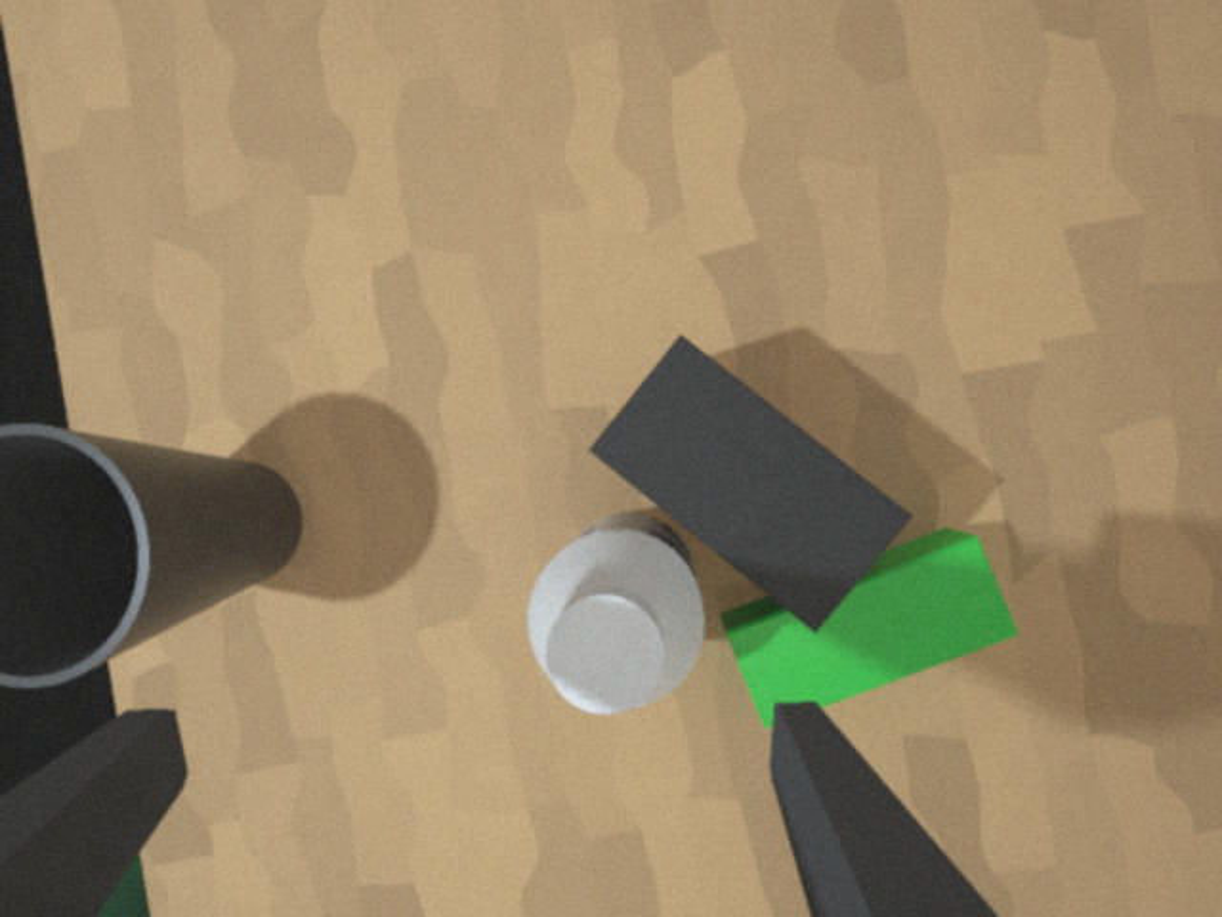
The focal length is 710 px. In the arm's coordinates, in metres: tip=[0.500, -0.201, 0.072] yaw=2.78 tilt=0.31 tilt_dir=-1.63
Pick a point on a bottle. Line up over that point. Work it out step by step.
Bottle: pixel (611, 619)
Where the gripper would land: (555, 624)
Error right in the picture ≈ 0.017 m
Error up in the picture ≈ 0.005 m
Picture right, in the arm's axes = (cos(yaw), sin(yaw)) = (cos(2.78), sin(2.78)) = (-0.935, 0.354)
Picture up, in the arm's axes = (-sin(yaw), cos(yaw)) = (-0.354, -0.935)
Move = error right × picture right + error up × picture up = 0.017 × (-0.935, 0.354) + 0.005 × (-0.354, -0.935) = (-0.018, 0.001) m
Target = tip + move = (0.500, -0.201) + (-0.018, 0.001) = (0.482, -0.200) m
Length of the move = √((-0.018)² + 0.001²) = 0.018 m
Lined up already (within 0.02 m)? 0.018 < 0.02, so yes
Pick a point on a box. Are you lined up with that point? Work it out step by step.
Box: pixel (749, 484)
Where the gripper would land: (555, 624)
Error right in the picture ≈ 0.056 m
Error up in the picture ≈ 0.038 m
Picture right, in the arm's axes = (cos(yaw), sin(yaw)) = (cos(2.78), sin(2.78)) = (-0.935, 0.354)
Picture up, in the arm's axes = (-sin(yaw), cos(yaw)) = (-0.354, -0.935)
Move = error right × picture right + error up × picture up = 0.056 × (-0.935, 0.354) + 0.038 × (-0.354, -0.935) = (-0.066, -0.016) m
Target = tip + move = (0.500, -0.201) + (-0.066, -0.016) = (0.434, -0.217) m
Length of the move = √((-0.066)² + (-0.016)²) = 0.068 m
Lined up (within 0.02 m)? 0.068 ≥ 0.02, so no
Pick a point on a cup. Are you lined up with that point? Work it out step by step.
Cup: pixel (94, 549)
Where the gripper would land: (555, 624)
Error right in the picture ≈ -0.181 m
Error up in the picture ≈ 0.015 m
Picture right, in the arm's axes = (cos(yaw), sin(yaw)) = (cos(2.78), sin(2.78)) = (-0.935, 0.354)
Picture up, in the arm's axes = (-sin(yaw), cos(yaw)) = (-0.354, -0.935)
Move = error right × picture right + error up × picture up = -0.181 × (-0.935, 0.354) + 0.015 × (-0.354, -0.935) = (0.164, -0.078) m
Target = tip + move = (0.500, -0.201) + (0.164, -0.078) = (0.664, -0.279) m
Length of the move = √(0.164² + (-0.078)²) = 0.182 m
Lined up (within 0.02 m)? 0.182 ≥ 0.02, so no
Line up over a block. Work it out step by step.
Block: pixel (875, 625)
Where the gripper would land: (555, 624)
Error right in the picture ≈ 0.106 m
Error up in the picture ≈ -0.014 m
Picture right, in the arm's axes = (cos(yaw), sin(yaw)) = (cos(2.78), sin(2.78)) = (-0.935, 0.354)
Picture up, in the arm's axes = (-sin(yaw), cos(yaw)) = (-0.354, -0.935)
Move = error right × picture right + error up × picture up = 0.106 × (-0.935, 0.354) + (-0.014) × (-0.354, -0.935) = (-0.094, 0.051) m
Target = tip + move = (0.500, -0.201) + (-0.094, 0.051) = (0.406, -0.150) m
Length of the move = √((-0.094)² + 0.051²) = 0.107 m
Lined up already (within 0.02 m)? 0.107 ≥ 0.02, so no
